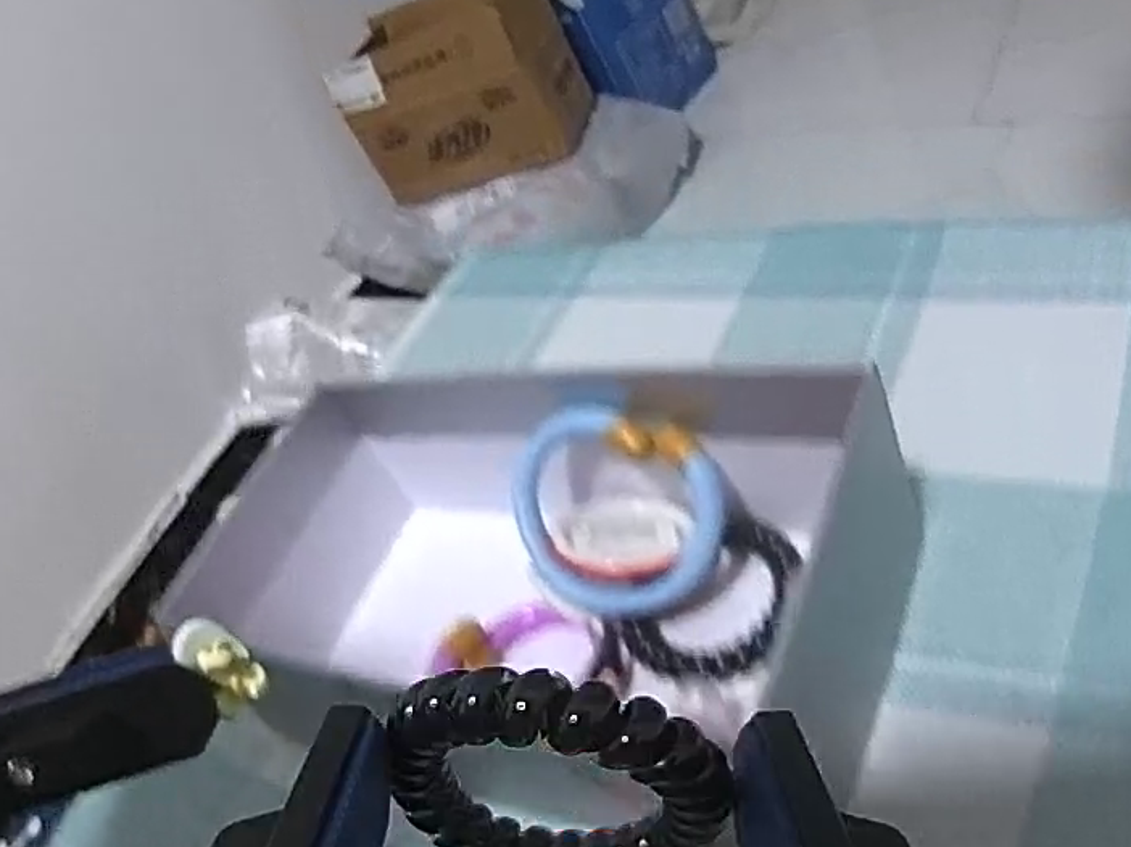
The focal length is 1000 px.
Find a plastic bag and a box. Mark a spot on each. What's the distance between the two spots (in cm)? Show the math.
Plastic bag: at (614, 185), depth: about 117.3 cm
Box: at (461, 90), depth: about 112.9 cm
Difference in the image plane: about 21.5 cm
Depth difference = 117.3 - 112.9 = 4.4 cm
Distance = sqrt(difference in the image plane^2 + depth difference^2) = sqrt(21.5^2 + 4.4^2) = 21.9 cm
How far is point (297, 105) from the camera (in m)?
1.21
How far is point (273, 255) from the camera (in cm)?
121.2
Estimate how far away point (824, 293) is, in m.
0.34
